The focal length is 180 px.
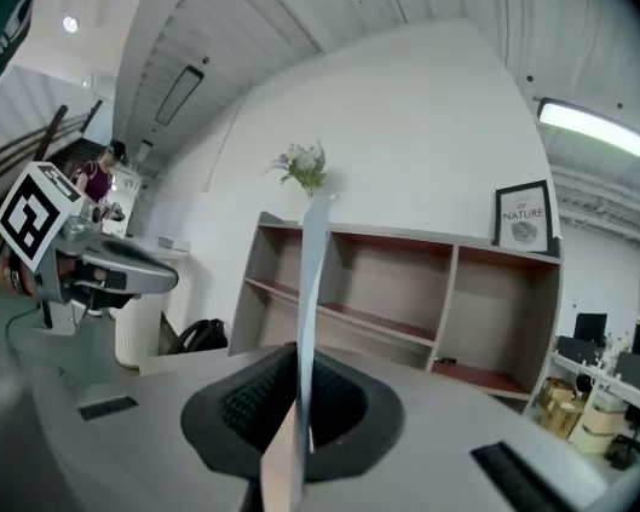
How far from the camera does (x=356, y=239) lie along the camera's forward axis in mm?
550

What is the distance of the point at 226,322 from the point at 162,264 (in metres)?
0.852

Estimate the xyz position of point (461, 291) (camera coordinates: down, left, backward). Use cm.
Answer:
(9.6, -39.0, -44.3)

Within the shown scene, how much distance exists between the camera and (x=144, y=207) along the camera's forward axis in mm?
3001

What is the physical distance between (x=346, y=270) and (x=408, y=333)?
0.919ft

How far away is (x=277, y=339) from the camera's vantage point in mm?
686

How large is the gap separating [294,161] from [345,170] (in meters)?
0.228

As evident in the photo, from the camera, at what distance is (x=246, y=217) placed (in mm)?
969

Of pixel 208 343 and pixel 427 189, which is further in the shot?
pixel 208 343

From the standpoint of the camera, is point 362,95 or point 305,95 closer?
point 362,95

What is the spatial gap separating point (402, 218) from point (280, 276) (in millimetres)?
514

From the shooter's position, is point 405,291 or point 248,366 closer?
point 248,366

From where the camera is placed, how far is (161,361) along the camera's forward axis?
410 millimetres

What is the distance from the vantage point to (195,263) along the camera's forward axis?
1.184 metres

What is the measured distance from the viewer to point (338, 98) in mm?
823

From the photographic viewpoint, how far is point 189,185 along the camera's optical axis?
5.449 ft

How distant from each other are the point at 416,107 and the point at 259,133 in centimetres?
103.6

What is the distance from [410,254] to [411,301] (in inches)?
5.49

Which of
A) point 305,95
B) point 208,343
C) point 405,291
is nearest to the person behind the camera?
point 405,291

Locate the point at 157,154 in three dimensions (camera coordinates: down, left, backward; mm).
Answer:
(-2376, 3673, -2912)

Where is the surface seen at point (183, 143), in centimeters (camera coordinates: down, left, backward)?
(-218.7, 256.8, -258.5)

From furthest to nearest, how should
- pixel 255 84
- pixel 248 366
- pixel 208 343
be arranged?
1. pixel 255 84
2. pixel 208 343
3. pixel 248 366

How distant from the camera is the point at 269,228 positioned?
69.2 centimetres
